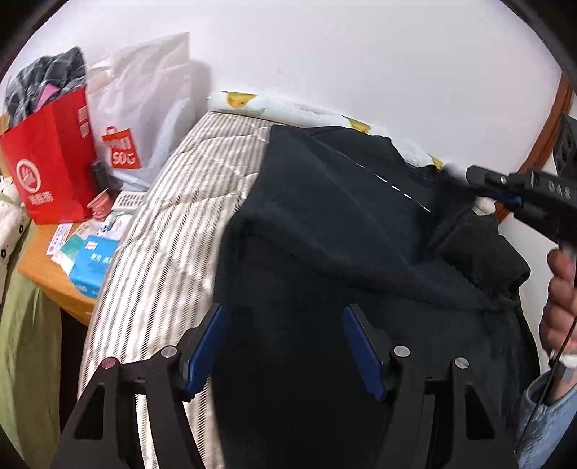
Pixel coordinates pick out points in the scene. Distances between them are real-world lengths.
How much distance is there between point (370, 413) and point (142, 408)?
164 millimetres

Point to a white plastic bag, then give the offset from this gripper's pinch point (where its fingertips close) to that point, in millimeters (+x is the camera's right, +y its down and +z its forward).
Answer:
(144, 105), offset (-241, -281, 127)

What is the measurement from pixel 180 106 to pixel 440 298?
1.654 feet

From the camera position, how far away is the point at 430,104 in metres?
0.350

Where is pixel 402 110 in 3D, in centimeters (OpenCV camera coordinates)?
(26.1, -31.5, 37.6)

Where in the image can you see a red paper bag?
[51,159]

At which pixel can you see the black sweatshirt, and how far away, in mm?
(325, 231), 209 mm

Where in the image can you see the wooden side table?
(47,278)

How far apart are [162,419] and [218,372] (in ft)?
0.302

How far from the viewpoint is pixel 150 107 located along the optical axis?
0.269 metres

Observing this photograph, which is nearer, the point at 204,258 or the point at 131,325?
the point at 131,325

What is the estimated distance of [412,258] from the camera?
0.233m

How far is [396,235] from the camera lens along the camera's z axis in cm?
25.1

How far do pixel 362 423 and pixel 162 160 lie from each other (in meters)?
0.476

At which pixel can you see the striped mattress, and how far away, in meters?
(170,202), 0.200 meters

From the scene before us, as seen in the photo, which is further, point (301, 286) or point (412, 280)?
point (412, 280)

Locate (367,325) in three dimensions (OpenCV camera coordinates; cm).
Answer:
(3.7, 3.4, 9.2)

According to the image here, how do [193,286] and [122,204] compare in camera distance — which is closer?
[193,286]

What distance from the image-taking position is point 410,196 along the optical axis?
32.6cm

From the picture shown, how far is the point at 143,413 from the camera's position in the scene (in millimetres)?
93

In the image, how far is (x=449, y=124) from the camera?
37.5cm

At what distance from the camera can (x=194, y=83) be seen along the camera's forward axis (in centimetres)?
32.5

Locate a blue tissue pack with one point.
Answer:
[92, 267]
